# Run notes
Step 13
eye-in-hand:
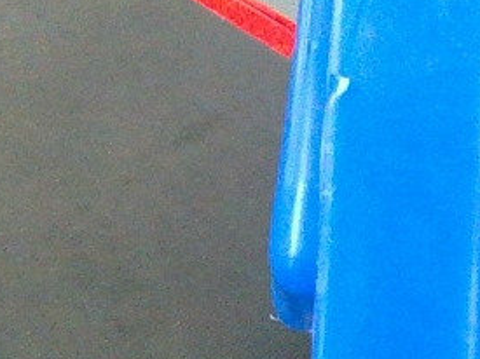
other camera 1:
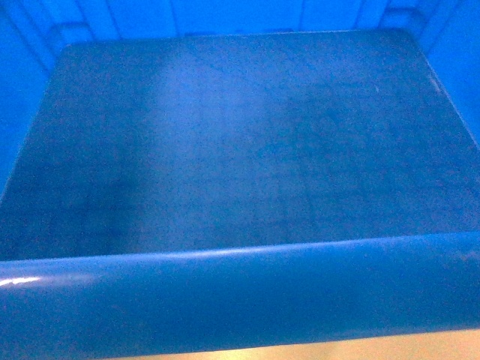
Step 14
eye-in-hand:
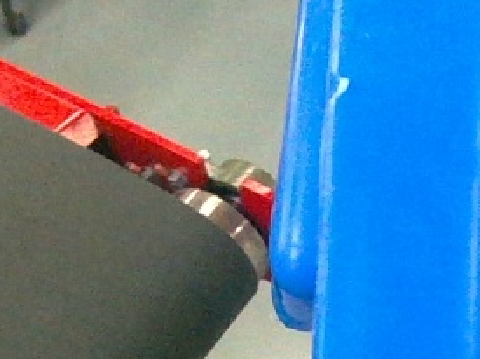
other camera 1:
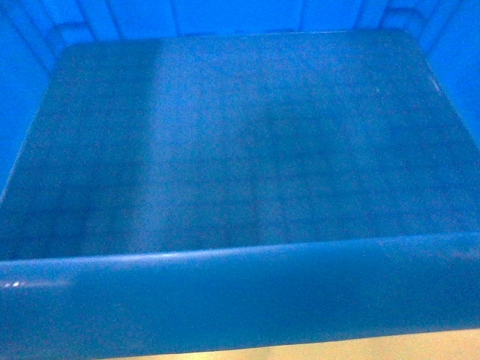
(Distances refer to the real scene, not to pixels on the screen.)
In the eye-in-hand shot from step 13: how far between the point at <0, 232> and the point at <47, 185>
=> About 4.8 centimeters.
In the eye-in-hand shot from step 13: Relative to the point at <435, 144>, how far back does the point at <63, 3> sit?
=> About 56.4 centimeters.
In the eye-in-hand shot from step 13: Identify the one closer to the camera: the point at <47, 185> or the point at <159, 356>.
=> The point at <159, 356>.
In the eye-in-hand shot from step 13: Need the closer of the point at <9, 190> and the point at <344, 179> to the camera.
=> The point at <344, 179>.
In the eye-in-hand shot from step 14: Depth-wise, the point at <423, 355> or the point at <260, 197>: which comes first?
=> The point at <423, 355>.
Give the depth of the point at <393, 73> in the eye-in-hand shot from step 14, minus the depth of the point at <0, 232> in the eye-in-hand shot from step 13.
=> -38.0 centimeters.
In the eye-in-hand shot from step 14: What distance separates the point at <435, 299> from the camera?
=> About 6.1 centimeters.
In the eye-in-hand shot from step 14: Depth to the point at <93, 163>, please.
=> About 47.9 centimeters.
